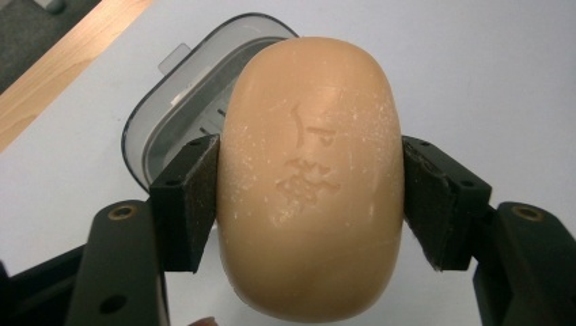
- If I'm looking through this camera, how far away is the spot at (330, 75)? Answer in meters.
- 0.092 m
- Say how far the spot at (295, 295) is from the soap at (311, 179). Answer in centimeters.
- 3.3 cm
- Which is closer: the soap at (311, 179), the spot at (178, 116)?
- the soap at (311, 179)
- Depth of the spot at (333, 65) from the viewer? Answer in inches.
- 3.7 in
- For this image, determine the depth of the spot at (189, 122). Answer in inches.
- 7.2 in
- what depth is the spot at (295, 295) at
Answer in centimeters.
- 8.2 cm
